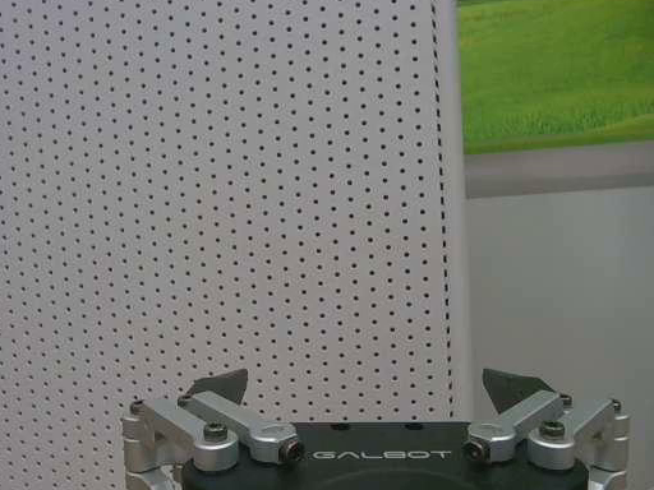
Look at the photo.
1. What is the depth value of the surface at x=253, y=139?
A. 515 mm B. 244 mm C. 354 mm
A
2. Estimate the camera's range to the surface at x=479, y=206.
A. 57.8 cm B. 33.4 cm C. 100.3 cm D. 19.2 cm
C
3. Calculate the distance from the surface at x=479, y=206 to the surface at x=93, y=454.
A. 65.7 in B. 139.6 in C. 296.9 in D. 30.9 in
D
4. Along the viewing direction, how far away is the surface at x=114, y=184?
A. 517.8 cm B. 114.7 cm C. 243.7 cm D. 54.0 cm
D
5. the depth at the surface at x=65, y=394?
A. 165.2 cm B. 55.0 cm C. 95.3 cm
B
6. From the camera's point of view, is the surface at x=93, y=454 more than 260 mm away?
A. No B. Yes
B
